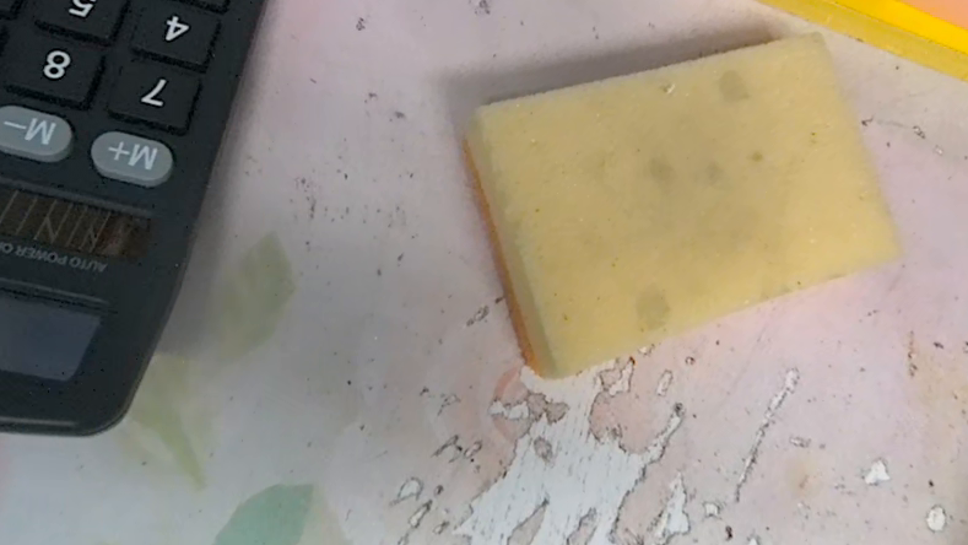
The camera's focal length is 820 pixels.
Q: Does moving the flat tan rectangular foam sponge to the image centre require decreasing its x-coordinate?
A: Yes
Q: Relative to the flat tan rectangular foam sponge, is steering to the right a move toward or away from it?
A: Toward
